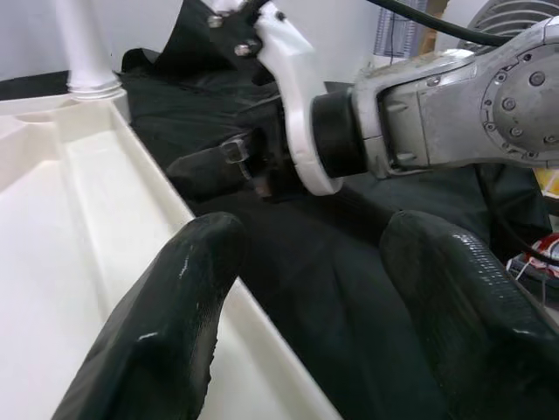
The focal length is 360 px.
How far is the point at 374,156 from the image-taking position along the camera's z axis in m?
0.185

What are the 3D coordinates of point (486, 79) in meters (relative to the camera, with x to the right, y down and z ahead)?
(0.088, -0.057, 0.150)

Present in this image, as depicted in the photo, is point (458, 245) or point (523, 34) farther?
point (523, 34)

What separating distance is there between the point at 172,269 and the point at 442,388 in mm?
57

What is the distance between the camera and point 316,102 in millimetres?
188

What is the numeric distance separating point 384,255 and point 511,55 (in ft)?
0.363

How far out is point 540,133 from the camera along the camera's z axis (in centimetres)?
14.9

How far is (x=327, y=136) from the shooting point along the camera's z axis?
0.608 feet

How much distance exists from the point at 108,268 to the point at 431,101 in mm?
169

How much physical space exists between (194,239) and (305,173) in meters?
0.123

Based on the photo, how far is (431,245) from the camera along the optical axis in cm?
7.6

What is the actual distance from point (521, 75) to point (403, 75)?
49 mm

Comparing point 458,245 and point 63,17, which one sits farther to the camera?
point 63,17

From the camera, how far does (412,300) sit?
83 mm

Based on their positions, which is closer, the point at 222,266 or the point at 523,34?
the point at 222,266

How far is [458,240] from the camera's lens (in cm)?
7.2

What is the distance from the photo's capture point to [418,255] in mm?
81

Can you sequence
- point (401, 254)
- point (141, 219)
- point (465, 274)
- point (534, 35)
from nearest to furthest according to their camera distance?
point (465, 274), point (401, 254), point (534, 35), point (141, 219)

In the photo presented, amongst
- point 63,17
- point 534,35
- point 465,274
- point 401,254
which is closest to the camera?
point 465,274

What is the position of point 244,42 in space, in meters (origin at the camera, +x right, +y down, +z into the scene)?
(-0.019, -0.084, 0.175)

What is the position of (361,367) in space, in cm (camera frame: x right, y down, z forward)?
(3.7, 7.2, 16.4)

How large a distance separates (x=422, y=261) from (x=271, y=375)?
0.256ft

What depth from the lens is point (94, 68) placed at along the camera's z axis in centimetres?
35.9
